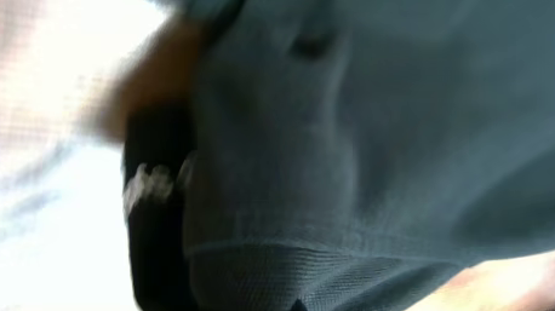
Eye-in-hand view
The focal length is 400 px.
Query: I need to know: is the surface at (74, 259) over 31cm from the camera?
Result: no
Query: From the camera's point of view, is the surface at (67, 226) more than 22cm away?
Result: no
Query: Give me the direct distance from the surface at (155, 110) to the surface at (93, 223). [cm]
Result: 6
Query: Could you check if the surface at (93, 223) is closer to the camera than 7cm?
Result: no
